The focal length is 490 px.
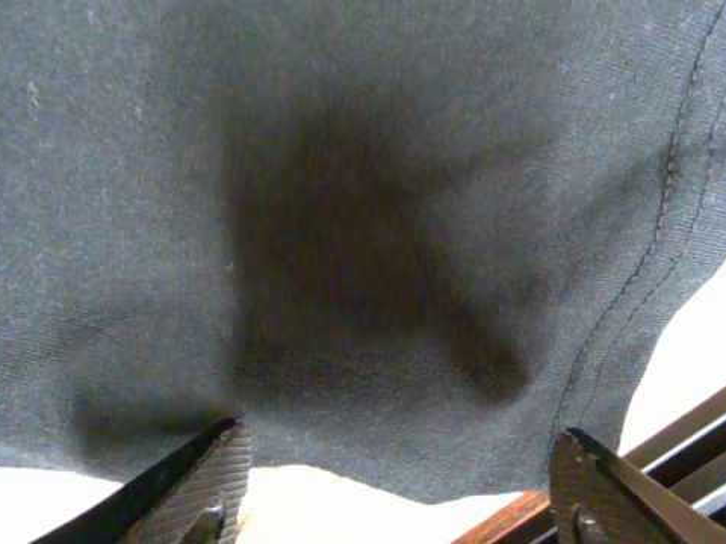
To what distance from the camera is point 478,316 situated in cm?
9.3

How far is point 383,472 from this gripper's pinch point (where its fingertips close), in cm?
1.6

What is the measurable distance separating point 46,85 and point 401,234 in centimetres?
5.7

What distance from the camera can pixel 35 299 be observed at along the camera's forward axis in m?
0.09

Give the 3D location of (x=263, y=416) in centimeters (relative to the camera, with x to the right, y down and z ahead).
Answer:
(-2.0, 2.9, 10.0)

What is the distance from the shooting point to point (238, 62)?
0.244 feet

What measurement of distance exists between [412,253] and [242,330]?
34 millimetres

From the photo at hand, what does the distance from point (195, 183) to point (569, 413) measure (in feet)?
0.29

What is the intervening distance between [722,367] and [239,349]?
0.11 metres

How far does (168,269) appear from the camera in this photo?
8.8 centimetres

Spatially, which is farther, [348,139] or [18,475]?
[18,475]

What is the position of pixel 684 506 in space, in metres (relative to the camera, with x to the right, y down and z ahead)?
(0.042, 0.031, 0.060)

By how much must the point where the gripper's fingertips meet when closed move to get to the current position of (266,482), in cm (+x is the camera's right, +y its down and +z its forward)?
(-2.9, 1.5, 2.0)

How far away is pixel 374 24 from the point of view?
7.3 centimetres

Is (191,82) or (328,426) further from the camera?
(328,426)

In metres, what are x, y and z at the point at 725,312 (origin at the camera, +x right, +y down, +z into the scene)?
(0.080, 0.009, 0.102)

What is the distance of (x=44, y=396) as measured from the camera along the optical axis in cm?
9.6

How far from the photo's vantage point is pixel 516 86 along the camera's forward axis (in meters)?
0.08

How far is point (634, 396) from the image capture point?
11.1 centimetres

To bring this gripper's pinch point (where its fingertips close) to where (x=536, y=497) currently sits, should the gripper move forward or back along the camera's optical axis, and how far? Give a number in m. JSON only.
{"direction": "forward", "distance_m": 0.029}

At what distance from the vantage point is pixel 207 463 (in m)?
0.08

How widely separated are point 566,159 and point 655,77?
0.75 inches

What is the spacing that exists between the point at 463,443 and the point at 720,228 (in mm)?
65

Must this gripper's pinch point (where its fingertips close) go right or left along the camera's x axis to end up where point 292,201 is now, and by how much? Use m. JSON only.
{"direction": "left", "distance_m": 0.019}

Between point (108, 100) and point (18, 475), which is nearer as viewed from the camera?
point (108, 100)
